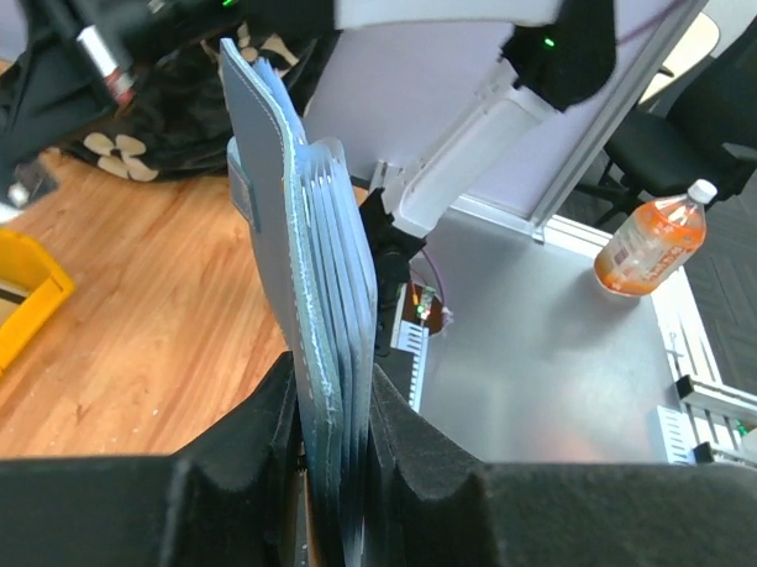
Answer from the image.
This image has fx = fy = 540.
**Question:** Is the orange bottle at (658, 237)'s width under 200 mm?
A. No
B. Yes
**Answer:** B. Yes

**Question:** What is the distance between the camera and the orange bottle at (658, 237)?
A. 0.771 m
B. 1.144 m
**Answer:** A. 0.771 m

